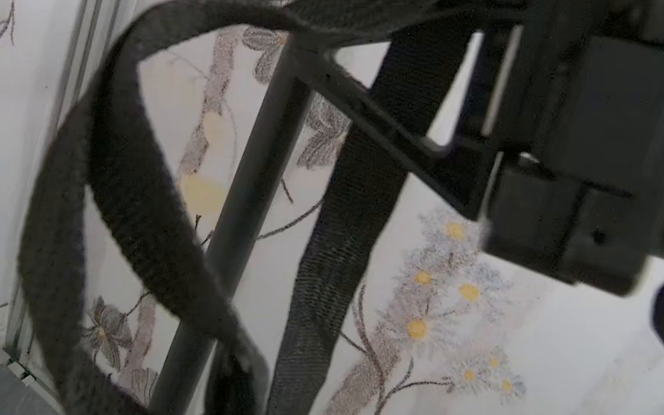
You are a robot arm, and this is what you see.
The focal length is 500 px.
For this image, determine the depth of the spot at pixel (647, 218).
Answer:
It's roughly 10 centimeters from the lens.
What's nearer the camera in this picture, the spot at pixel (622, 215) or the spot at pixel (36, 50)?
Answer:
The spot at pixel (622, 215) is closer to the camera.
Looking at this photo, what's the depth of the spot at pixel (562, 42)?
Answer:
12 centimeters, roughly.
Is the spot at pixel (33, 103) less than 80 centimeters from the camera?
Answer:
yes
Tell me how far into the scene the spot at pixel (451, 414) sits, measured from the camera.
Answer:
53 centimeters or so.
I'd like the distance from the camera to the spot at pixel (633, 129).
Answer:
Estimated at 10 centimeters.
